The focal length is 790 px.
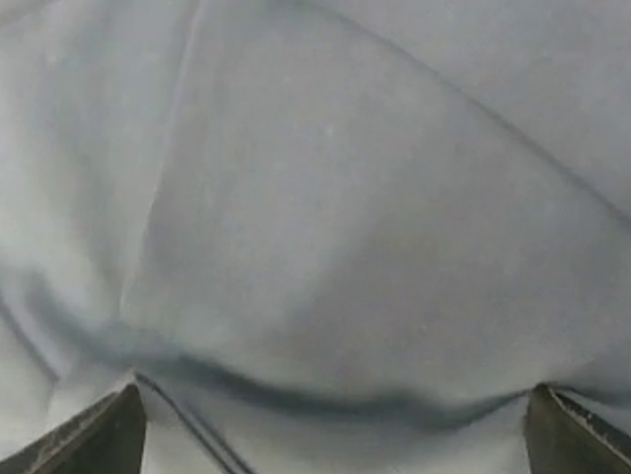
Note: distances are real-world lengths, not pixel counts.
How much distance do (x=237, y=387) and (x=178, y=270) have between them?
2.7cm

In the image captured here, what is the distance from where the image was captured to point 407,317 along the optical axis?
0.484ft

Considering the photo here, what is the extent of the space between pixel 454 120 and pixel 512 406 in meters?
0.053

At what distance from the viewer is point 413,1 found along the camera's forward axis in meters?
0.140

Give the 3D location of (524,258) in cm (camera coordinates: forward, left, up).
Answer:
(14.0, -3.7, -0.4)

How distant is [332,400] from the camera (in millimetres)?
154

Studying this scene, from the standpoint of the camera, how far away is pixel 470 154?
14.1 centimetres

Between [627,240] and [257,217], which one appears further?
[257,217]

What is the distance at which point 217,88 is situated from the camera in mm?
156

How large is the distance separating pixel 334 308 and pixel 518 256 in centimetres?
3.6

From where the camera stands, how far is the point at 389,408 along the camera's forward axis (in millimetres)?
151

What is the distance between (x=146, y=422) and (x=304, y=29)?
0.081m

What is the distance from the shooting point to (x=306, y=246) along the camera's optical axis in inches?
5.99

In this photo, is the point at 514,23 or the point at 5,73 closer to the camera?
the point at 514,23

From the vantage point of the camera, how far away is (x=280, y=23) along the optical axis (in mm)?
150

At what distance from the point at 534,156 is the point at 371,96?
3.1cm

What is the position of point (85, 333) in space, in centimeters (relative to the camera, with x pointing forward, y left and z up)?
(17.1, 4.9, -2.1)

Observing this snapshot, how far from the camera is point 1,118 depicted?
0.172 m

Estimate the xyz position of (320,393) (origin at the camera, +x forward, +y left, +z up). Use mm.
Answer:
(155, -1, -31)

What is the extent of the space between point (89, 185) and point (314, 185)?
0.163ft

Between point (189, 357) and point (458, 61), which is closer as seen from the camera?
point (458, 61)
